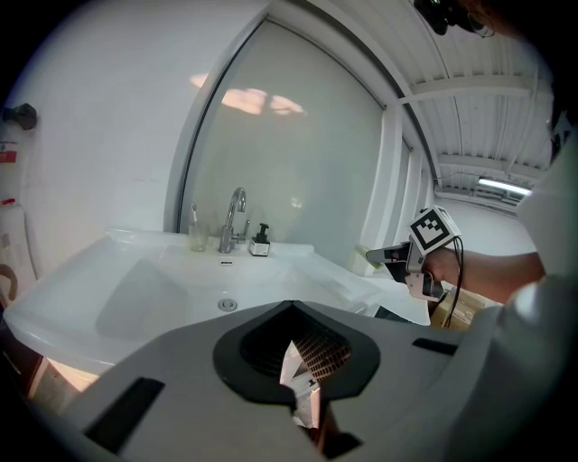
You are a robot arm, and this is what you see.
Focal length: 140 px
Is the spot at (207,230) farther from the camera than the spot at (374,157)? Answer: No
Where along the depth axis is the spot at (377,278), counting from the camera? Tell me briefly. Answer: It's about 132.2 cm away.
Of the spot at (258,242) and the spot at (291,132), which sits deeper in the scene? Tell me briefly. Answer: the spot at (291,132)
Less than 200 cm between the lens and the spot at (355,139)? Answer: Yes
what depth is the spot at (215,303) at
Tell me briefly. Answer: 40.6 cm, roughly.
